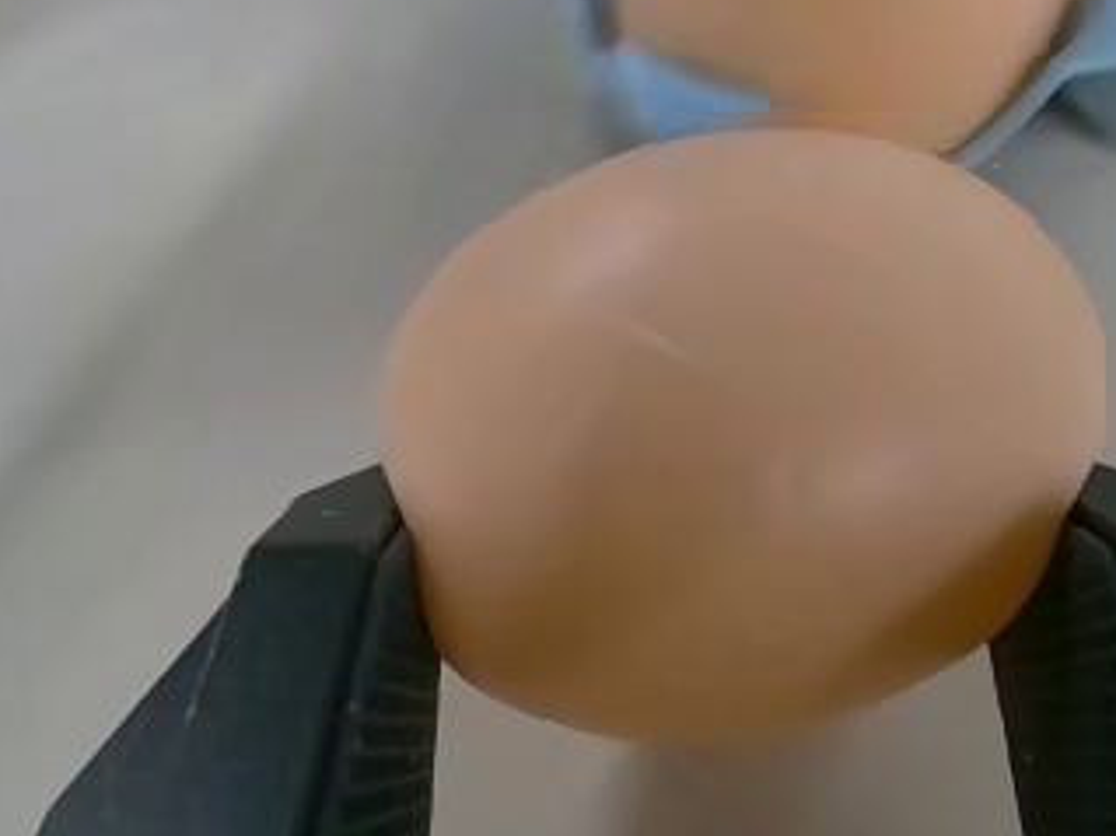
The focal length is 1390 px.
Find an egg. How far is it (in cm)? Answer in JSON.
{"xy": [746, 418], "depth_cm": 7.7}
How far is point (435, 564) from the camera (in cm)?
8.1
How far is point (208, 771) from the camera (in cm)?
6.3
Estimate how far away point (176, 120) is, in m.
0.159
